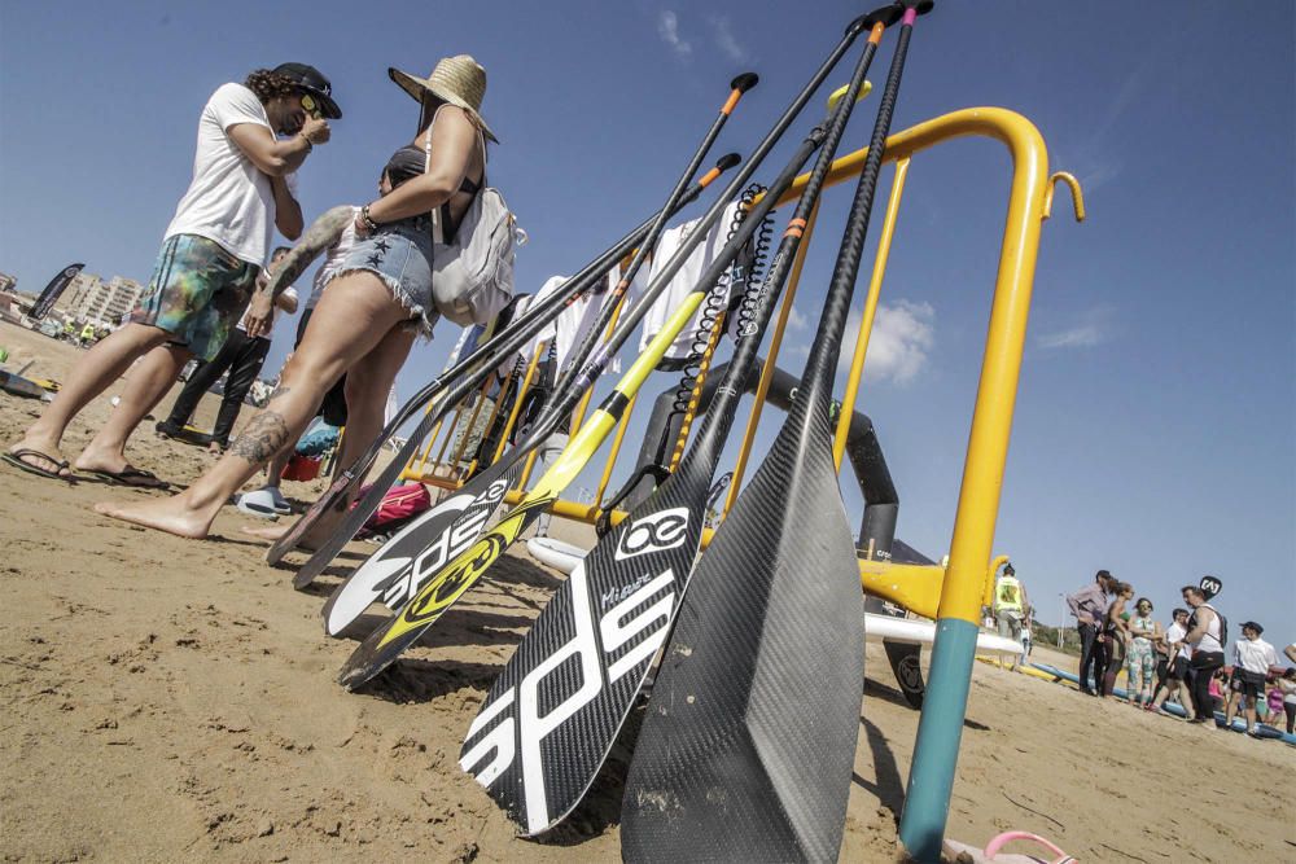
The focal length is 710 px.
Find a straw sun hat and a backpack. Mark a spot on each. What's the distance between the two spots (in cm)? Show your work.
Straw sun hat: pixel (451, 86), depth ≈ 175.1 cm
Backpack: pixel (473, 255), depth ≈ 171.1 cm
Gap across the image ≈ 43.5 cm
Depth gap = 175.1 - 171.1 = 4.0 cm
Distance = sqrt(gap across the image^2 + depth gap^2) = sqrt(43.5^2 + 4.0^2) = 43.7 cm
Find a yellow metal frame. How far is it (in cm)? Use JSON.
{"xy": [998, 360], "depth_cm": 109.6}
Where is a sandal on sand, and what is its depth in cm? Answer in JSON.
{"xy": [131, 478], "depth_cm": 190.5}
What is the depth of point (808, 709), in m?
0.838
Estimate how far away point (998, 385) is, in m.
1.077
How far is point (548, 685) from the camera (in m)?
0.934
